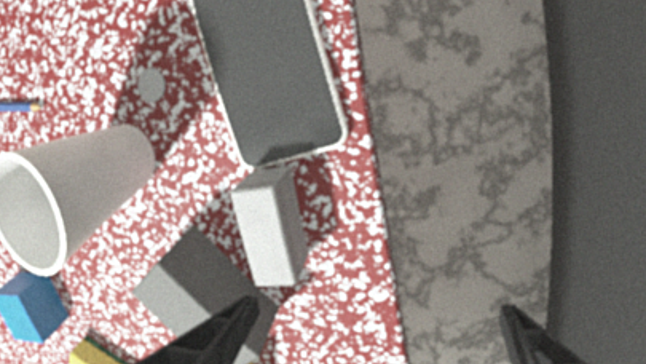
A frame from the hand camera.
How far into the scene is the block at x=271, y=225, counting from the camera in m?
The block at x=271, y=225 sits about 0.234 meters away.
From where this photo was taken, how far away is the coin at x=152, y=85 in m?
It's 0.261 meters away.
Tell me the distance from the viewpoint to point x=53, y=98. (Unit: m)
Approximately 0.282 meters.
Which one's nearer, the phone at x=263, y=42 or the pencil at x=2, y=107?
Looks like the phone.
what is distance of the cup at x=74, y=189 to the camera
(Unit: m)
Close to 0.191 meters.
